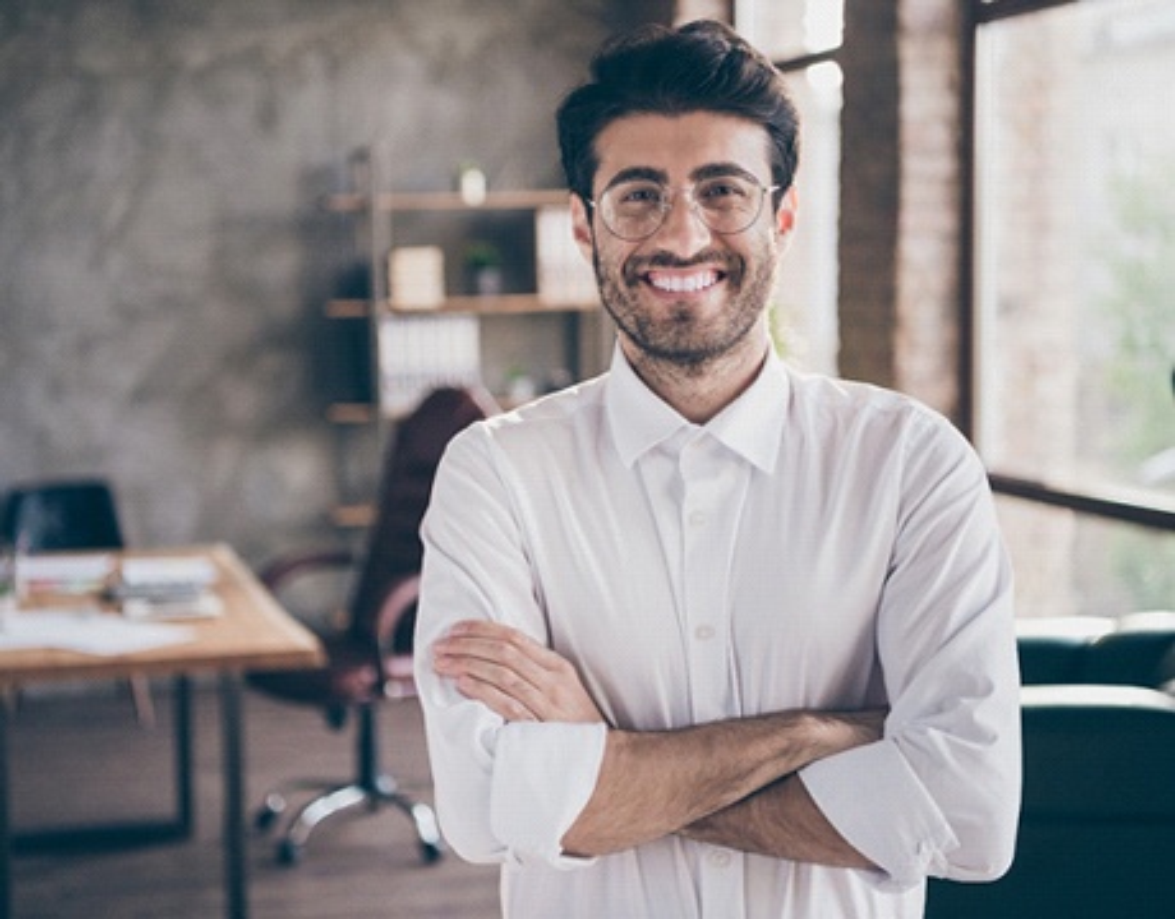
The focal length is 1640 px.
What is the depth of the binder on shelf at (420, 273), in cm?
688.7
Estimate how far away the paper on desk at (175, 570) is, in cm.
456.6
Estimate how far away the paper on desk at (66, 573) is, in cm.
472.3
